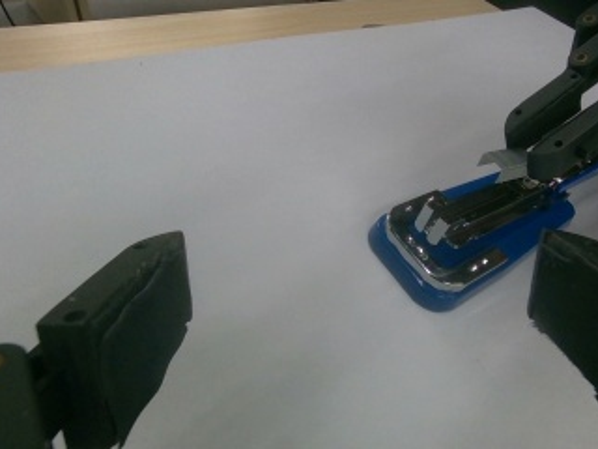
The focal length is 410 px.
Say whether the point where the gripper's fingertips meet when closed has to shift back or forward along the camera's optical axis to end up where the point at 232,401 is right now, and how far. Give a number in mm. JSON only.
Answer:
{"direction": "forward", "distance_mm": 38}

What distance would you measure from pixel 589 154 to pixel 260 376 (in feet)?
0.54

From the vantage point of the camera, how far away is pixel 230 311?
0.17 m

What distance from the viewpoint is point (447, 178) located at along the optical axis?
10.13 inches

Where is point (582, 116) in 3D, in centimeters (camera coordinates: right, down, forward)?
(11.8, -4.5, 16.2)

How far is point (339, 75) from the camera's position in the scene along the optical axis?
1.043ft

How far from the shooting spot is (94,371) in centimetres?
6.3

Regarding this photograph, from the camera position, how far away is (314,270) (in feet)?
0.64

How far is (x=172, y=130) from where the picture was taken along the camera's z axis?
0.802 ft

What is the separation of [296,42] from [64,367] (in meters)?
0.33

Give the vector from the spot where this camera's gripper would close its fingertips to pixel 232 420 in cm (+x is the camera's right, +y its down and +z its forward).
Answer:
(-3.9, 6.3, 3.4)

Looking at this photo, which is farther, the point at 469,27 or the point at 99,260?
the point at 469,27

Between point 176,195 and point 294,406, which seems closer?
point 294,406

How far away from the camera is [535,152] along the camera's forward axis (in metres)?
0.16

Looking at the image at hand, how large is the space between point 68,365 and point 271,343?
0.11 m

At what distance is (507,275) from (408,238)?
0.215 ft

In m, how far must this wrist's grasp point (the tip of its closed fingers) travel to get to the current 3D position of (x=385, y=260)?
0.09

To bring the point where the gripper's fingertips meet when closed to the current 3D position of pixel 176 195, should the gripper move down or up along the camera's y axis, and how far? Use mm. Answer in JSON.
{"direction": "up", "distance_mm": 22}

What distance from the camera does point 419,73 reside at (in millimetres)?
344

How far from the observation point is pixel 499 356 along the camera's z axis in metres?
0.18

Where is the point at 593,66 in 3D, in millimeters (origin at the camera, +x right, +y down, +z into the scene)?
(130, -70, 172)

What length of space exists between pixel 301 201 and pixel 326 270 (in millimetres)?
46

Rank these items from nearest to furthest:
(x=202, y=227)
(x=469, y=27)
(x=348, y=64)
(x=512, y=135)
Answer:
(x=512, y=135) < (x=202, y=227) < (x=348, y=64) < (x=469, y=27)

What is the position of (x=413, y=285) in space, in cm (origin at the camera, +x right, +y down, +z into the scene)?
(5.4, 2.9, 18.8)

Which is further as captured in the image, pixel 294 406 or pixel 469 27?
pixel 469 27

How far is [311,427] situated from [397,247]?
0.09 metres

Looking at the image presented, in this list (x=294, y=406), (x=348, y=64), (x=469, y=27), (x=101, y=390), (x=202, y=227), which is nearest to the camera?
(x=101, y=390)
